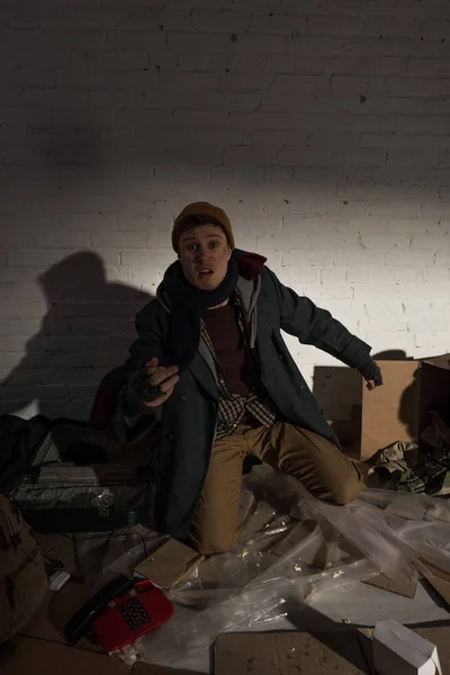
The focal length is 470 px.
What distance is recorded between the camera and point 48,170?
2090mm

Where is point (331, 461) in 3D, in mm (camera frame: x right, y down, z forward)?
(388, 454, 1723)

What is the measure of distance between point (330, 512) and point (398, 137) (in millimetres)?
1644

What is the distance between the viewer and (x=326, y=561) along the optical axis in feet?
5.08

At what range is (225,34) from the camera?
1979 mm

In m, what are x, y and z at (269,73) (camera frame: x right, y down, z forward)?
(0.19, -1.14, 2.03)

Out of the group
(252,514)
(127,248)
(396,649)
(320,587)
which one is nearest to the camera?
(396,649)

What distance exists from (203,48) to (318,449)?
1707 millimetres

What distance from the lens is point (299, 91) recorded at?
2.06m

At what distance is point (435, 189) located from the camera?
2.19 m

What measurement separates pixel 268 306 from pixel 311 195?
739mm

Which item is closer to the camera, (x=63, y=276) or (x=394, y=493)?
(x=394, y=493)

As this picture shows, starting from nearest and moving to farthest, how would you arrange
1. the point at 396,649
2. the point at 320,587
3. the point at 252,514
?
1. the point at 396,649
2. the point at 320,587
3. the point at 252,514

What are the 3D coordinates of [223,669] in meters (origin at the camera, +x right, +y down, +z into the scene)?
(0.00, 0.85, 1.21)

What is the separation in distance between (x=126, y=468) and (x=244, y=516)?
0.56 m

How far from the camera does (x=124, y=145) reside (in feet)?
6.80

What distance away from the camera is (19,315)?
7.32ft

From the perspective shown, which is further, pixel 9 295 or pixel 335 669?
pixel 9 295

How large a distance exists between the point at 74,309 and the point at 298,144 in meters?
1.28

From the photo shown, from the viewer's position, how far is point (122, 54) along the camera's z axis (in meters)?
1.99

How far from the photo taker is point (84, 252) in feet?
7.14

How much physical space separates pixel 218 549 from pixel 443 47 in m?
2.25

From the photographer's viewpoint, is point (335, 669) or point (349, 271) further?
point (349, 271)
